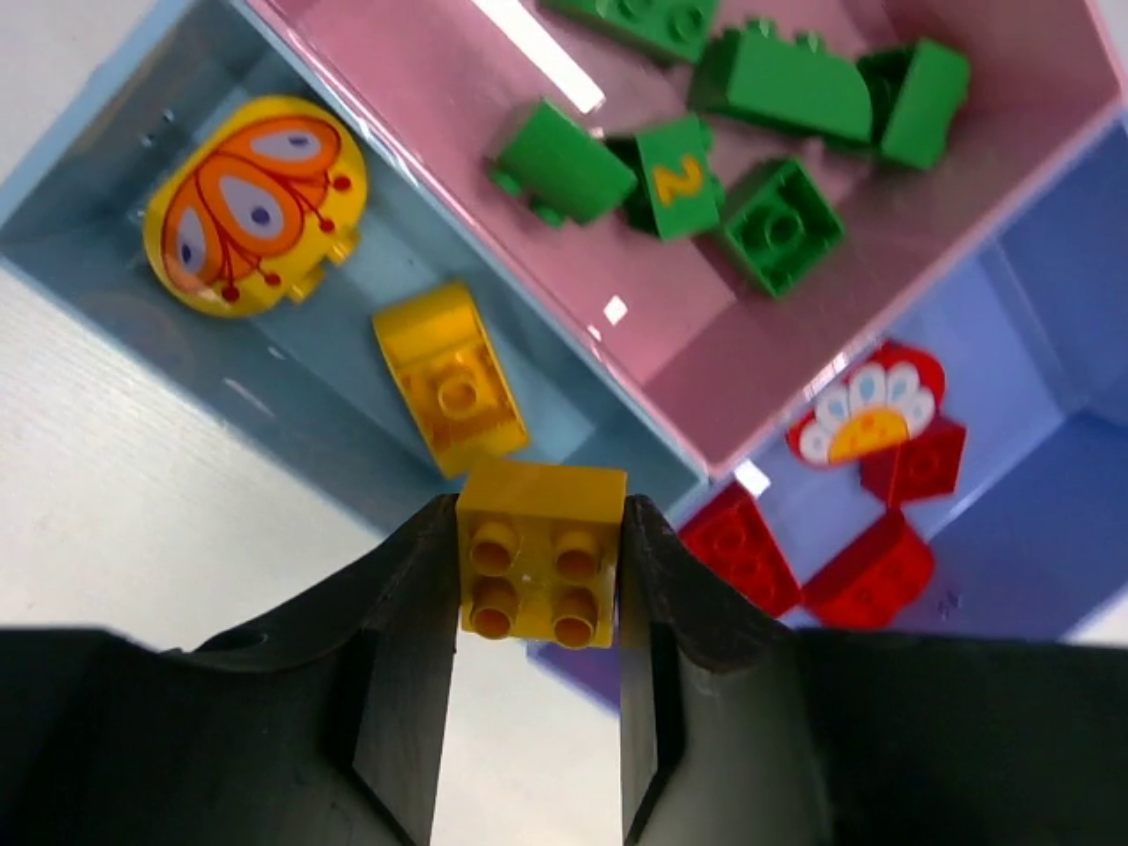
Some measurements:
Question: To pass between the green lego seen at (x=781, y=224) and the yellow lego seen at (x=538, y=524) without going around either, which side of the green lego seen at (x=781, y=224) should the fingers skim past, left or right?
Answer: left

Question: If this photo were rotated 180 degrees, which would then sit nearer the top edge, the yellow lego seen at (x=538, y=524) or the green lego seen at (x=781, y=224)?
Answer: the yellow lego

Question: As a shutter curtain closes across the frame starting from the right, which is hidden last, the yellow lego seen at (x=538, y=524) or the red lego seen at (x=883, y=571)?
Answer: the yellow lego

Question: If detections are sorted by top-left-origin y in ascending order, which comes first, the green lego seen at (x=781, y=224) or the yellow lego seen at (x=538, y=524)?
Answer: the green lego

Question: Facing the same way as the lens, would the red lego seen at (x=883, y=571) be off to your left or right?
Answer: right

